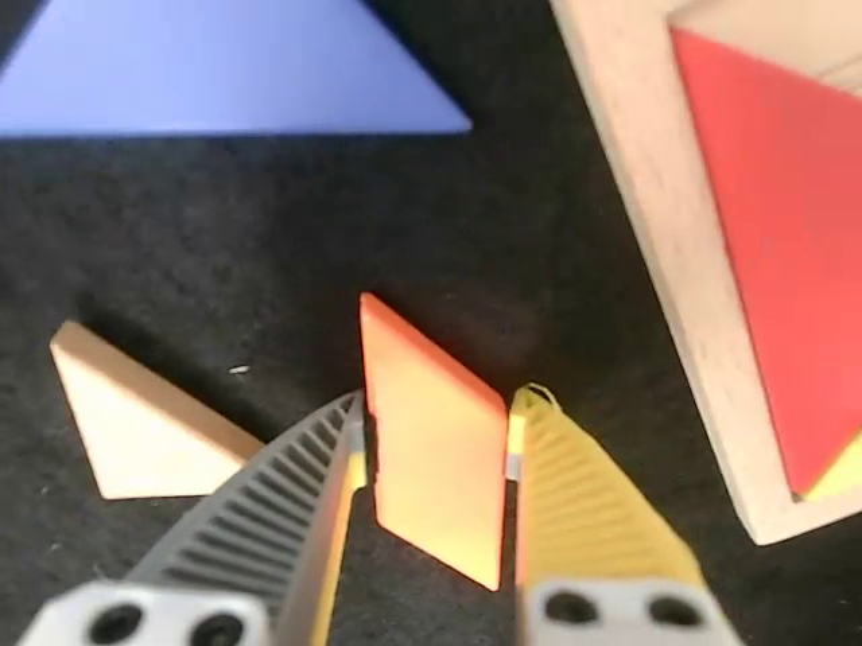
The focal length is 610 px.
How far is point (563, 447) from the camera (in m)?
0.10
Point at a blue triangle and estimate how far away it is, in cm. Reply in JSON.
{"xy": [228, 69], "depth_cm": 7.7}
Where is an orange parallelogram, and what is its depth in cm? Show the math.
Location: (434, 478)
Edges: (375, 446), (506, 435)
Size in pixels = sqrt((506 - 375)^2 + (446 - 435)^2) = 131 px
Physical size: about 2.4 cm
Depth = focal length * physical size / size in pixels = 610 * 2.4 / 131 = 11.2 cm
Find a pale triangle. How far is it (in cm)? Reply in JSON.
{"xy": [127, 431], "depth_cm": 10.5}
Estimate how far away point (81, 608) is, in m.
0.07
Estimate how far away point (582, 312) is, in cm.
10.6
